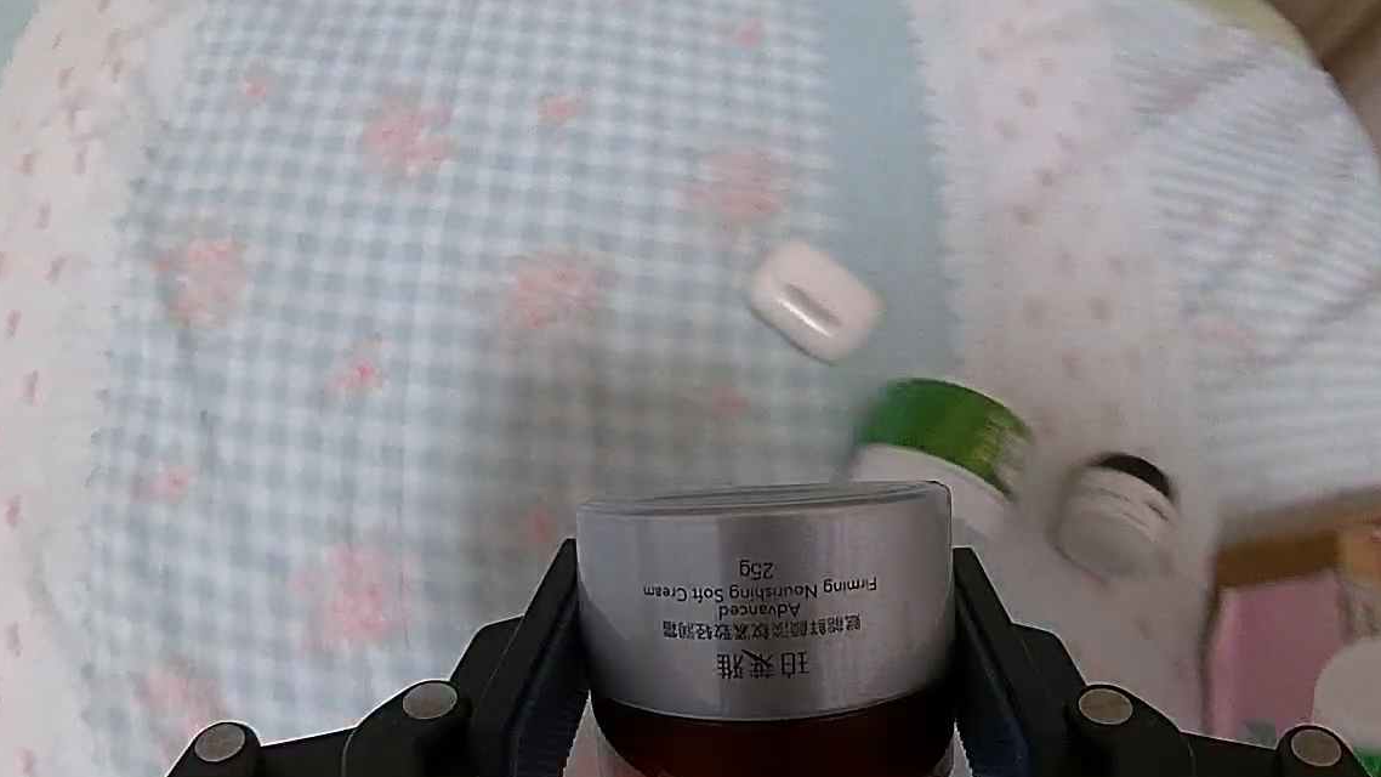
(1) Which way would a fan aimed from the cream jar at 766,602 at the small black-lidded white jar at 1118,509 push the air, right or left as seen by the camera?
Solution: right
(2) To touch the green-and-white jar at 942,442, would the camera have to travel farther than the cream jar at 766,602 is from it?
Solution: yes
(3) To look directly at the green-and-white jar at 942,442, should a person facing the camera head-on turn right or left?
Solution: left
(4) To shift the view from the small black-lidded white jar at 1118,509 toward the cream jar at 766,602, should the camera pan right or left?
Solution: left
